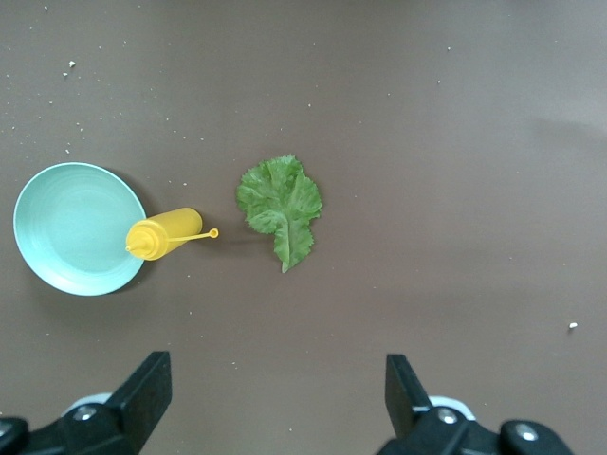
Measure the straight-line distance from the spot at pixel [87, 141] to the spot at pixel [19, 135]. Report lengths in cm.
10 centimeters.
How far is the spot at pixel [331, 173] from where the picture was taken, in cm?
54 centimeters.
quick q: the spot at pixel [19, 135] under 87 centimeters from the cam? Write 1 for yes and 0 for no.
1
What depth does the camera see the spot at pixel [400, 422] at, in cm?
12 centimeters.
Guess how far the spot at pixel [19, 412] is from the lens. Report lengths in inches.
24 inches.
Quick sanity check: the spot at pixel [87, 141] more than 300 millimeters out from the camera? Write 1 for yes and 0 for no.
1
